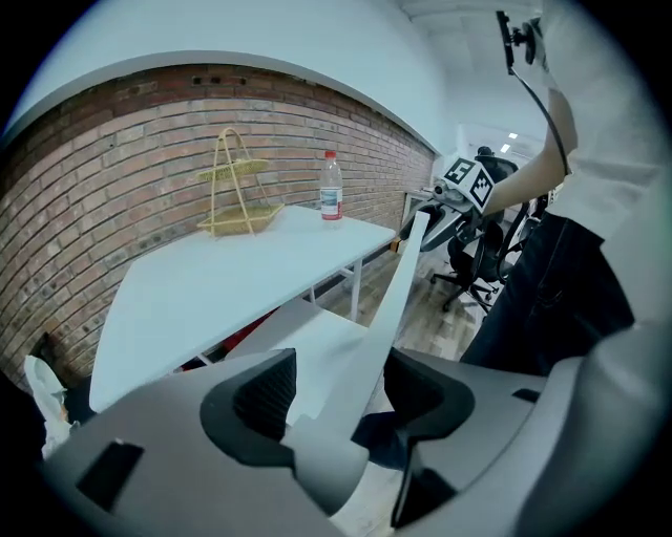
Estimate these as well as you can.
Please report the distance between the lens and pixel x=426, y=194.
1746mm

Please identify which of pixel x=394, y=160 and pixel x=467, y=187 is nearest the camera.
Pixel x=467, y=187

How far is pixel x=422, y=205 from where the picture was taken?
304mm

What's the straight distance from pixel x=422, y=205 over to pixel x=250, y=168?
480mm

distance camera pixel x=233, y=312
214mm

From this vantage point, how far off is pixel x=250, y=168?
392mm

